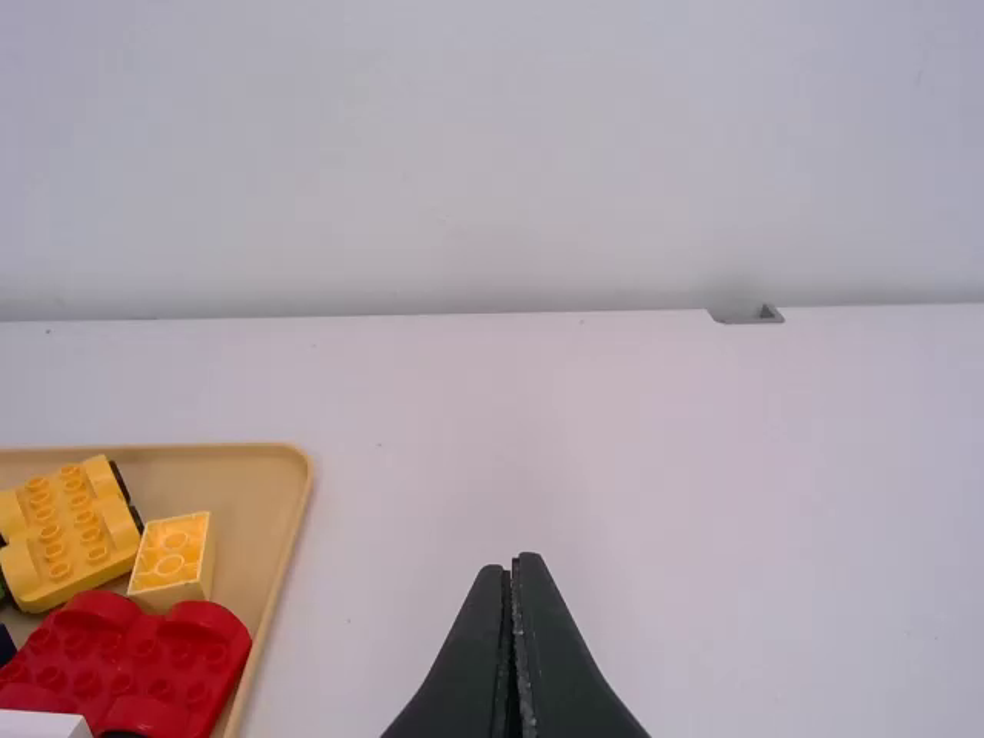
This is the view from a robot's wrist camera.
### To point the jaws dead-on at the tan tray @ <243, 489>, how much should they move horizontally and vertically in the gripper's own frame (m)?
left 0.161, then down 0.152

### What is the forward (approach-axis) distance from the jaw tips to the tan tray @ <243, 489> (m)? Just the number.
0.228

